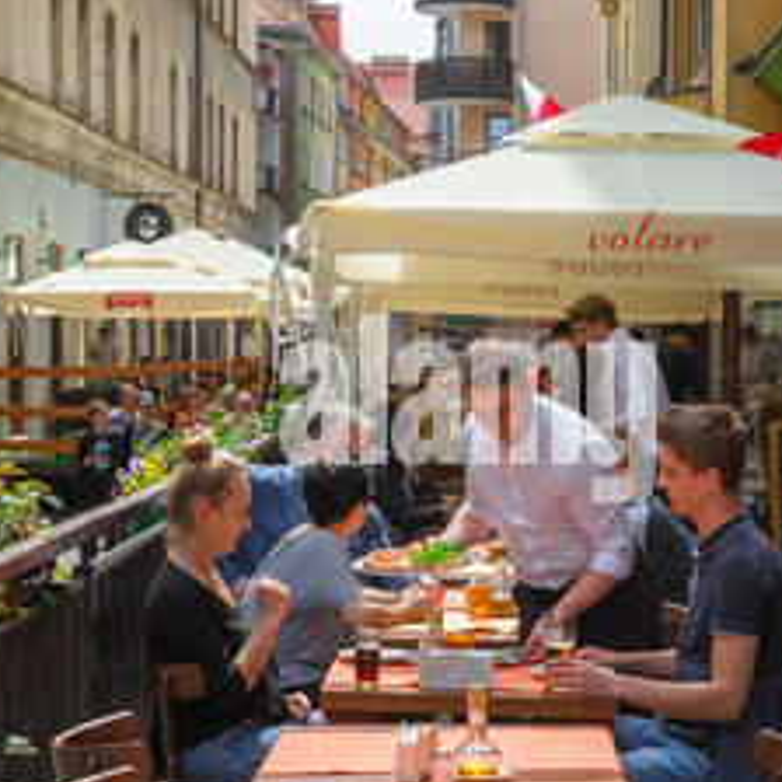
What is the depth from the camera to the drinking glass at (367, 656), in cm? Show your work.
Edge pixels: (367, 630), (367, 688)
Real size parallel to the image plane ≈ 16.8 cm
Apparent size = 688 − 630 = 58 px
Focal length ≈ 2030 px
Depth = focal length × real size / apparent size = 2030 × 16.8 / 58 = 588.0 cm
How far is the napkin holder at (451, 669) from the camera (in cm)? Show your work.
Edge pixels: (417, 668), (493, 673)
Real size parallel to the image plane ≈ 22.0 cm
Apparent size = √((493 − 417)² + (673 − 668)²) = 76 px
Depth = focal length × real size / apparent size = 2030 × 22.0 / 76 = 587.6 cm
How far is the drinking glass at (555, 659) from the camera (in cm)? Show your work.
Edge pixels: (554, 621), (556, 689)
Real size parallel to the image plane ≈ 20.0 cm
Apparent size = √((556 − 554)² + (689 − 621)²) = 68 px
Depth = focal length × real size / apparent size = 2030 × 20.0 / 68 = 597.1 cm
